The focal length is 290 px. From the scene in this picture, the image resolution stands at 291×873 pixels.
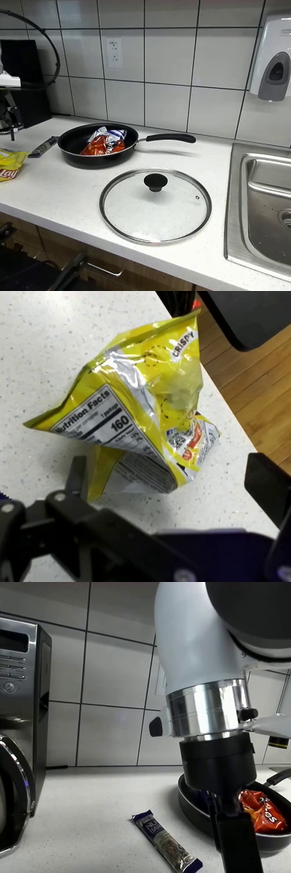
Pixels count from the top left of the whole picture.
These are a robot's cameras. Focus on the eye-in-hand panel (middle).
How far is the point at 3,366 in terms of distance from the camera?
0.227 metres

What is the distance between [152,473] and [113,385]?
70 mm

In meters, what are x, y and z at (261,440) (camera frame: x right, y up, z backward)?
(0.480, -0.017, -1.295)

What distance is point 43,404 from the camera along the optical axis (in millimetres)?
236

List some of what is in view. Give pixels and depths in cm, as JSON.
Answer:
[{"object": "yellow chip bag", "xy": [132, 403], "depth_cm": 17.2}]

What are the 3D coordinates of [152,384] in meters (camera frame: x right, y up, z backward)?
(0.004, 0.031, -0.175)

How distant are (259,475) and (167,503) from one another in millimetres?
125

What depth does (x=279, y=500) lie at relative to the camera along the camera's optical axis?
0.446 ft

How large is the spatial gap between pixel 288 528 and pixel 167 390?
109 millimetres

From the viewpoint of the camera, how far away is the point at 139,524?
0.260 meters

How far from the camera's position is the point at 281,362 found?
1.321 m

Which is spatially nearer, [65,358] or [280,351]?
[65,358]

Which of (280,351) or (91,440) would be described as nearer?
(91,440)

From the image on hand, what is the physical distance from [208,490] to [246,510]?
0.043 meters

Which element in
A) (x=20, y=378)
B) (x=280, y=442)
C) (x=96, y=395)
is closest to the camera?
(x=96, y=395)

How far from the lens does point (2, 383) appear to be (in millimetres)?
227

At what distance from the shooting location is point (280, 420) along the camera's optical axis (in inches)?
51.91

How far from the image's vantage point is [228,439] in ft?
0.930
